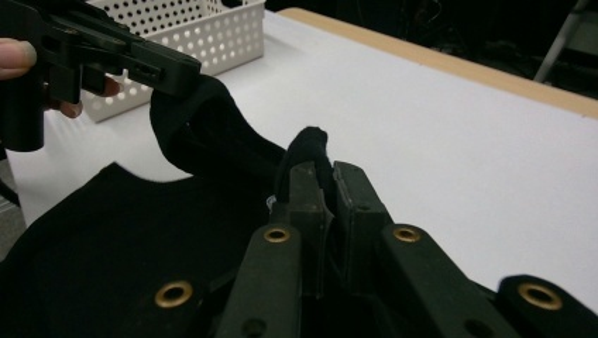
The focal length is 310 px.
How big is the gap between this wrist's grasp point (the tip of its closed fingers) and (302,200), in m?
0.03

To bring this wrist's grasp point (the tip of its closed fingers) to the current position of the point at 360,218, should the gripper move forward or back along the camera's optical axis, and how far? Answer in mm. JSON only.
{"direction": "back", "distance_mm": 37}

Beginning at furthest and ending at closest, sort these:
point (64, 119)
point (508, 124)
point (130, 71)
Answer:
point (64, 119)
point (508, 124)
point (130, 71)

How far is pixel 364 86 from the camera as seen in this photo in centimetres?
41.2

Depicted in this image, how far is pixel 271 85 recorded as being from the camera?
42.7 cm

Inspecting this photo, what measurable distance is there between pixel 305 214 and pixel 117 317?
20.3 cm

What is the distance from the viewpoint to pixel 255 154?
0.20m

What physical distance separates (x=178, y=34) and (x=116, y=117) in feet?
0.43

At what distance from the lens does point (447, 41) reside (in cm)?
186.2

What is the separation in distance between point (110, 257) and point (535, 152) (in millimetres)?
399

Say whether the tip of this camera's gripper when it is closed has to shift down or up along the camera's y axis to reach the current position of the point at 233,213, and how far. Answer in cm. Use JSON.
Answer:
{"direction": "down", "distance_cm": 3.0}

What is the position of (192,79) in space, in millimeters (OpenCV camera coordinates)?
(-66, -56, 191)

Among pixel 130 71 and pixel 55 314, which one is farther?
pixel 55 314

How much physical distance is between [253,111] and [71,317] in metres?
0.27

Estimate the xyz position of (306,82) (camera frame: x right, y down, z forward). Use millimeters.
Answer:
(13, -121, 426)

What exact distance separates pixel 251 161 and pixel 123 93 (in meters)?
0.28

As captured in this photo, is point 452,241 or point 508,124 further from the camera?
point 508,124

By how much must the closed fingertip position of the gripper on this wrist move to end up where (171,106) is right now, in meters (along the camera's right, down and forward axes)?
(-0.091, -0.049, 0.086)

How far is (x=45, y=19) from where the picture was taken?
0.17 m

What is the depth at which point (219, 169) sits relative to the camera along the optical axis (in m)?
0.21

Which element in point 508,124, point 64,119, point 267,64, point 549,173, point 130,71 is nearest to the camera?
point 130,71

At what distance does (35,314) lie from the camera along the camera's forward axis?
0.21 meters

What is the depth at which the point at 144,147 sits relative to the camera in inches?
13.47

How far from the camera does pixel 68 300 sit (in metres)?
0.22

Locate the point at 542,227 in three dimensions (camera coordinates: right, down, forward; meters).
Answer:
(0.196, 0.047, 0.243)

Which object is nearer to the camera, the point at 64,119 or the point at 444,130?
the point at 444,130

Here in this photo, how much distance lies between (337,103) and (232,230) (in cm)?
21.6
